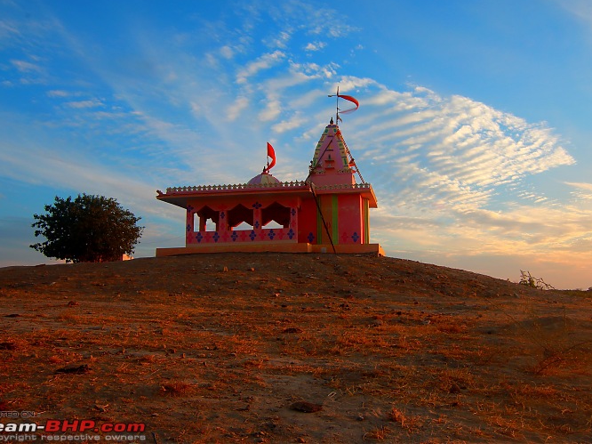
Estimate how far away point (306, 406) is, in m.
5.477
